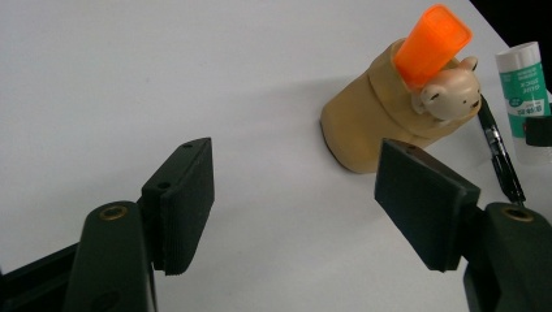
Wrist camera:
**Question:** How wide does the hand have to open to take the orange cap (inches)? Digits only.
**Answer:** 0.9

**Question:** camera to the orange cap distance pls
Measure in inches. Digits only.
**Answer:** 5.1

